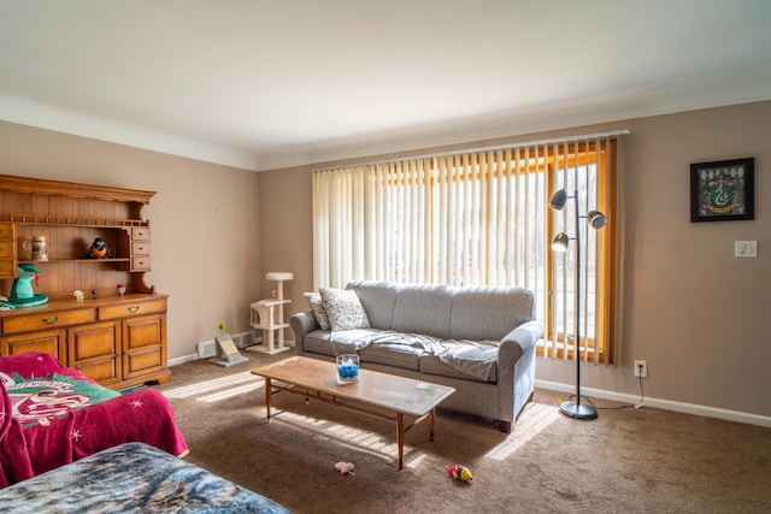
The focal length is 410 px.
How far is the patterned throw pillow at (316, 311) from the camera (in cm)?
397.7
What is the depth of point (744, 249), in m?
2.962
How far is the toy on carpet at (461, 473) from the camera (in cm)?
228.3
